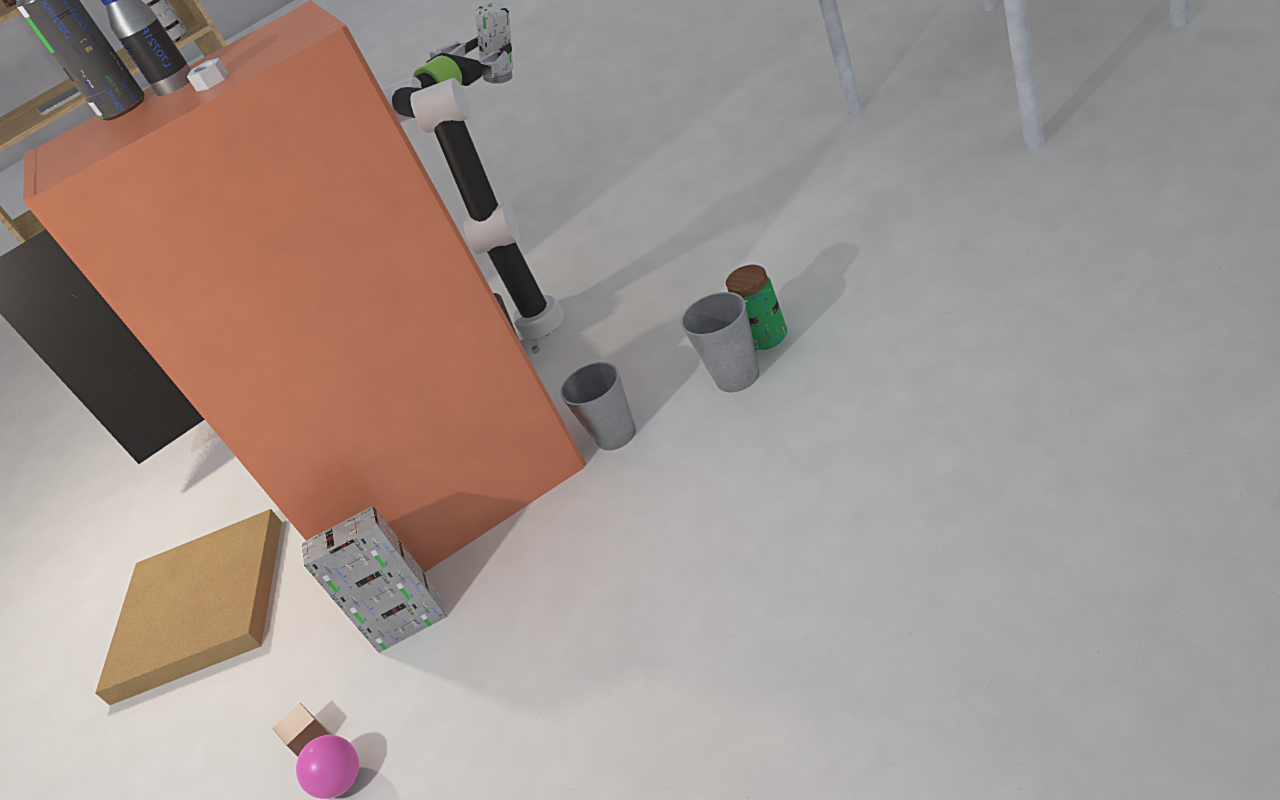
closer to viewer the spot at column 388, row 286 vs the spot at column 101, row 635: the spot at column 388, row 286
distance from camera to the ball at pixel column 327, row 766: 1.13 m
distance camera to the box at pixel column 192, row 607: 1.47 m
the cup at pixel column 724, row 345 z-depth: 1.38 m
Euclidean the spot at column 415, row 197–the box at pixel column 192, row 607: 0.70 m
